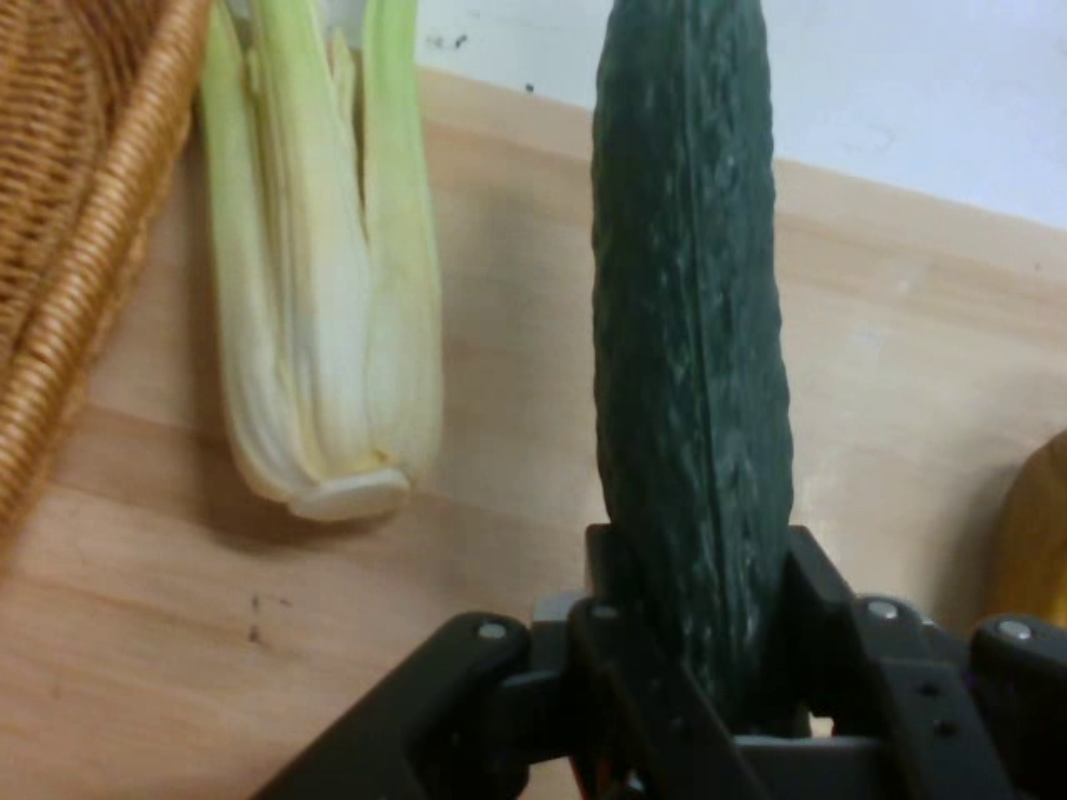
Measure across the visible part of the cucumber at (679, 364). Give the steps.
Real span ≈ 3.0 cm
Endpoints: (596, 368), (782, 360)
Span in pixels = √((782 - 596)² + (368 - 360)²) = 186 px
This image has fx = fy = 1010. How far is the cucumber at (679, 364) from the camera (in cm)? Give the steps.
Depth = focal length · real span / span in pixels = 1010 · 3.0 / 186 = 16.3 cm
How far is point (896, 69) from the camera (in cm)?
34.8
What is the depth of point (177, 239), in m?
0.300
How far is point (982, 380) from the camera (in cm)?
30.6
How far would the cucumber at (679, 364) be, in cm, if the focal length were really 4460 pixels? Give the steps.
Depth = focal length · real span / span in pixels = 4460 · 3.0 / 186 = 71.9 cm
